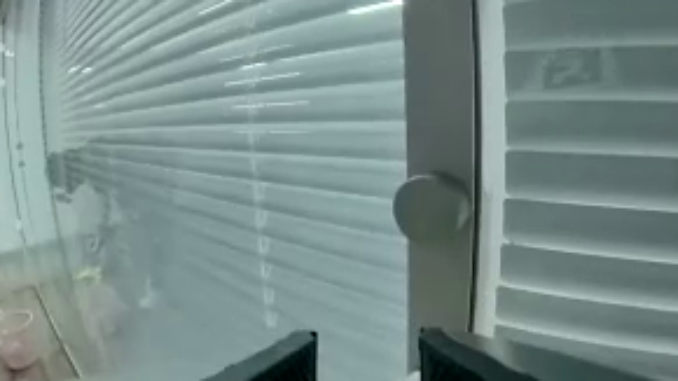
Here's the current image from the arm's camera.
How much is the width of the small round knob at <426, 209>, in meters? A rough figure will do.
approximately 0.03 m
